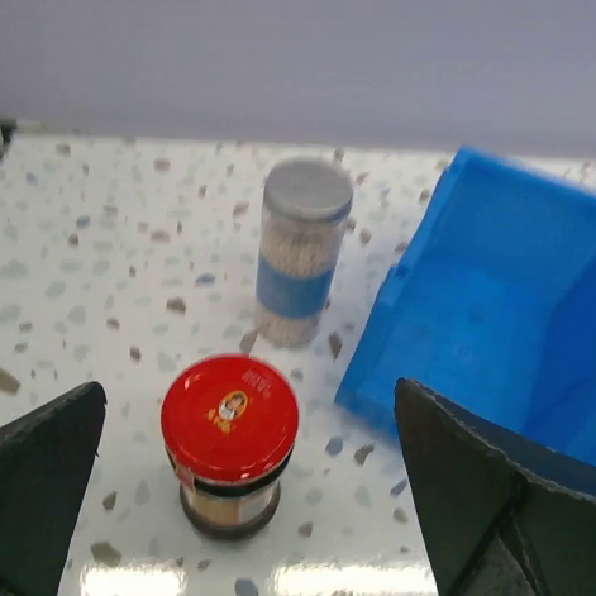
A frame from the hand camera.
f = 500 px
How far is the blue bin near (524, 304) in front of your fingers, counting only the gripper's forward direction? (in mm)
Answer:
227 mm
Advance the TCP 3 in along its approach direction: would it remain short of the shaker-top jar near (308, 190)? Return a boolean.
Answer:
true
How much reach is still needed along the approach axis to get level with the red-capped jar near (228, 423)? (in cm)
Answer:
3.2 cm
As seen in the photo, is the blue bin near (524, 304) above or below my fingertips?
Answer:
above
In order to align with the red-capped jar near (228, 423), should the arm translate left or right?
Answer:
left
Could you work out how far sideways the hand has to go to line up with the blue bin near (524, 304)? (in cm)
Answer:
right by 24.2 cm
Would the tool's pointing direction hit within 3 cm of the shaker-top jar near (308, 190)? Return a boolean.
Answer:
false
